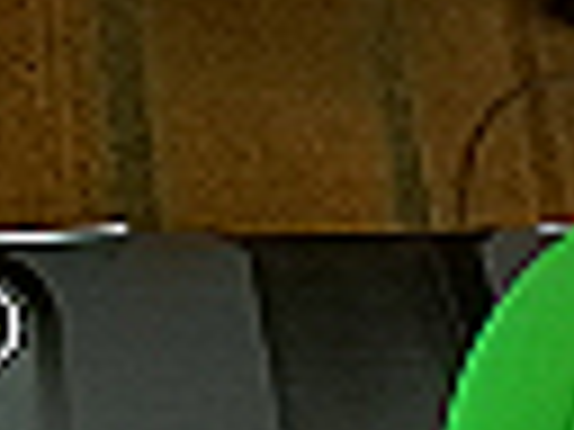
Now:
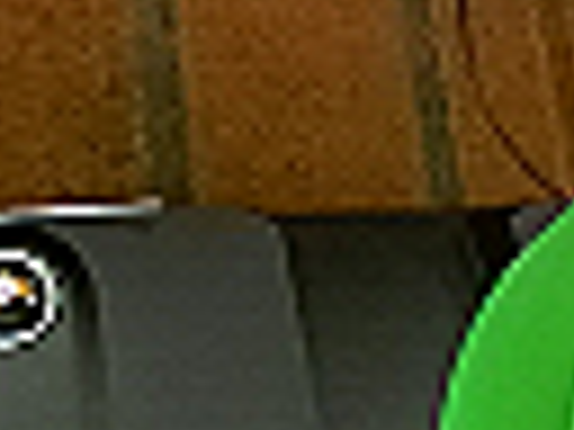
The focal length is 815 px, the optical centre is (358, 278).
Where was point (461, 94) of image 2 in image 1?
[434, 110]
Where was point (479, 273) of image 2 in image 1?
[447, 295]
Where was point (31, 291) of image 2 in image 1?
out of view
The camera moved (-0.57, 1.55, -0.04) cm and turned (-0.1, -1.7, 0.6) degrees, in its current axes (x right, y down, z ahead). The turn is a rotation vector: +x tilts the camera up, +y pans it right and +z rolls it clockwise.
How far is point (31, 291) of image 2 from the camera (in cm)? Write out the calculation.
In image 1: out of view, so can't triangulate
Depth ≈ 46.0 cm
